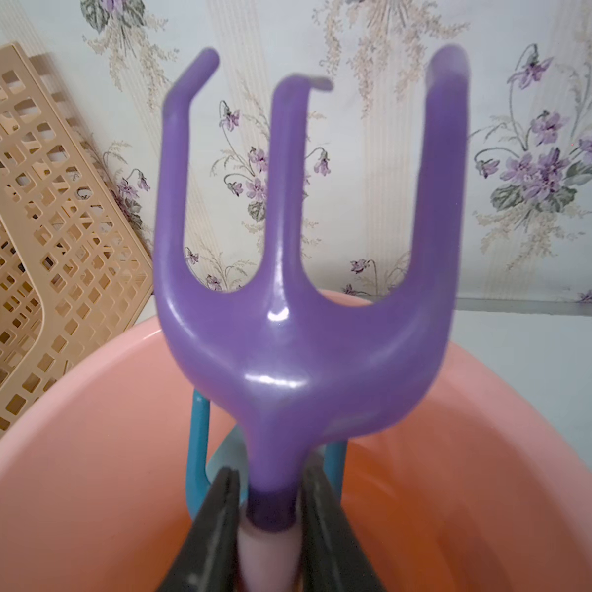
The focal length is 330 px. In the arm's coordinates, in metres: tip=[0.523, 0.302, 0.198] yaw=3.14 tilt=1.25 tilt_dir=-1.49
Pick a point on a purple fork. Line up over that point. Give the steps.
Purple fork: at (301, 401)
Going straight down, the gripper lands at: (266, 483)
Error right in the image ≈ 0.016 m
Error up in the image ≈ 0.008 m
Image right, in the arm's axes = (cos(yaw), sin(yaw)) = (cos(3.14), sin(3.14)) = (-1.000, 0.002)
Image up, in the arm's axes = (-sin(yaw), cos(yaw)) = (-0.002, -1.000)
Move = error right × image right + error up × image up = 0.016 × (-1.000, 0.002) + 0.008 × (-0.002, -1.000) = (-0.016, -0.008) m
New position = tip + move = (0.523, 0.302) + (-0.016, -0.008) = (0.507, 0.294) m
Distance to move = √((-0.016)² + (-0.008)²) = 0.018 m
Lined up before the move (within 0.02 m)? 0.018 < 0.02, so yes
